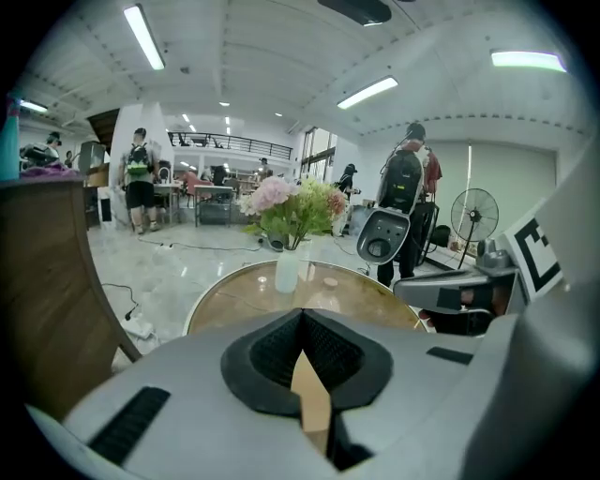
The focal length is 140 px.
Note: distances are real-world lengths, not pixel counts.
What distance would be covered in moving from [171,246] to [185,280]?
0.829m

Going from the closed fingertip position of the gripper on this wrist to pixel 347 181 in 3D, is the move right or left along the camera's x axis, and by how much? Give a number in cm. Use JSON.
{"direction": "right", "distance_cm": 102.6}

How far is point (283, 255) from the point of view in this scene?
365 millimetres

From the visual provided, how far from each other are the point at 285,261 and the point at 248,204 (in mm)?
168

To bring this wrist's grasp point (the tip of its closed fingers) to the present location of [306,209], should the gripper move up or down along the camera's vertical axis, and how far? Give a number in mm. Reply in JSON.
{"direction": "up", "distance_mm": 114}

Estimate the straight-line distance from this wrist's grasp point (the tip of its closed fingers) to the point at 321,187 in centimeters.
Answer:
25.7

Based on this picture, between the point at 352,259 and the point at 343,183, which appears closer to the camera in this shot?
the point at 352,259

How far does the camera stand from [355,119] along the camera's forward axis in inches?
90.26

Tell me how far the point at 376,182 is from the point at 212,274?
157.61 inches

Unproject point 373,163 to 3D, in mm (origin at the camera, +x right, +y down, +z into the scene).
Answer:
(2005, -2013, 3316)

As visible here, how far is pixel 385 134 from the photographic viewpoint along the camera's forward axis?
2.794 meters

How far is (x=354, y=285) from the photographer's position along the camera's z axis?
1.659 feet

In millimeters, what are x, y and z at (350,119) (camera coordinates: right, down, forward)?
(1244, -2905, 2759)

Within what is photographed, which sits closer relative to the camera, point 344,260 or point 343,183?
point 344,260

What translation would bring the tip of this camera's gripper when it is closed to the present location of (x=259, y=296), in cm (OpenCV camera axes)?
(-12.2, 11.4, 26.8)

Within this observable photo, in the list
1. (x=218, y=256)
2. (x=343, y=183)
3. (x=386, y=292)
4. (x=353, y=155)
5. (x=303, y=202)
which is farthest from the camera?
(x=353, y=155)

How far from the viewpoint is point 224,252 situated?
1.534 meters

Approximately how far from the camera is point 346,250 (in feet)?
7.557

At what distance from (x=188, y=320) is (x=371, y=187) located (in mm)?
4220

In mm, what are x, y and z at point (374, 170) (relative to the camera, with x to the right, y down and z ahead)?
(2017, -1823, 3330)

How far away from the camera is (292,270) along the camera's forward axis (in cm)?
36.4

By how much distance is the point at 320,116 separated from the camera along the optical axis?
2.845 metres

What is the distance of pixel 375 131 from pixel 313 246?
358.0 cm

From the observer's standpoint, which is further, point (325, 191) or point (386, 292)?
point (386, 292)

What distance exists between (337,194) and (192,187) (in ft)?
11.564

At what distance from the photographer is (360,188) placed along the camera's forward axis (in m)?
3.797

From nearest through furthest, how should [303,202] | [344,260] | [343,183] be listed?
[303,202] → [344,260] → [343,183]
